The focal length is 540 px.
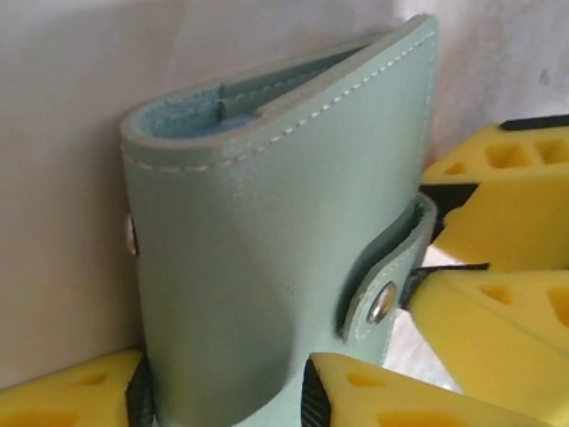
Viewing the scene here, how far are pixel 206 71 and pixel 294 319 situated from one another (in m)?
0.043

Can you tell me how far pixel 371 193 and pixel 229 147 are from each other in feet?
0.146

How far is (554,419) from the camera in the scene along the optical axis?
111 mm

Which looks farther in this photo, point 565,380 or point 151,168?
point 565,380

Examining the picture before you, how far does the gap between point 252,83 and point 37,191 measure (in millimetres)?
35

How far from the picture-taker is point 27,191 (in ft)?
0.204

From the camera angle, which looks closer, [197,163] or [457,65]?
[197,163]

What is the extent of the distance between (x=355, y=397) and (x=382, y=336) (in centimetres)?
5.9

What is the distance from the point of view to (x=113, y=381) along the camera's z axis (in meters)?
0.076

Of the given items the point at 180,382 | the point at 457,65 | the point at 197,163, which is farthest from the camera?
the point at 457,65

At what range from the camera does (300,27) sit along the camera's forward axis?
0.090 meters

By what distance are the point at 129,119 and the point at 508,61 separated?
0.491 feet

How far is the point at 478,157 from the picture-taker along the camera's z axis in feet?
0.488

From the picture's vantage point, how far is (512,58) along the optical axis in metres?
0.179

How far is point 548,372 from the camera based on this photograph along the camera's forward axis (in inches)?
4.27

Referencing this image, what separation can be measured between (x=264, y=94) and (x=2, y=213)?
4.2cm

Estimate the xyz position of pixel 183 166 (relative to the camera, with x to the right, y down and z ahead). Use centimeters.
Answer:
(-1.2, -0.5, 6.0)

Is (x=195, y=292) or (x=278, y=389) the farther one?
(x=278, y=389)

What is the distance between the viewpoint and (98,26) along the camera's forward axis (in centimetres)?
6.1

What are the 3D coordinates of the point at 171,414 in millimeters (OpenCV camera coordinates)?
(-18, 32, 86)

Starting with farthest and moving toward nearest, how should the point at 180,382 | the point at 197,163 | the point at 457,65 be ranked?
the point at 457,65 → the point at 180,382 → the point at 197,163

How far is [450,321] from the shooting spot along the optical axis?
12.3 centimetres

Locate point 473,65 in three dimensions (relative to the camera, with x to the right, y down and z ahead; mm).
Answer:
(53, -42, 156)
